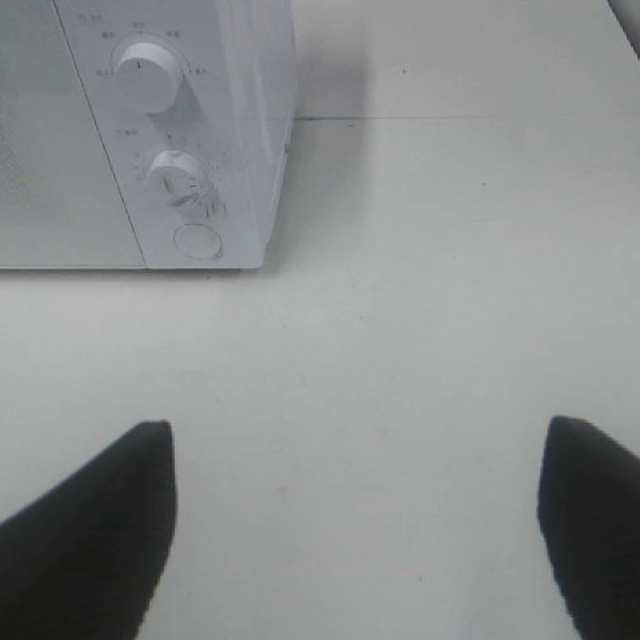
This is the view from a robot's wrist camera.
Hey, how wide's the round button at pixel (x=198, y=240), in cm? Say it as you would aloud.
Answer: Four centimetres
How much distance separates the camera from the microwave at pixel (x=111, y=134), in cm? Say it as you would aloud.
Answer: Forty-four centimetres
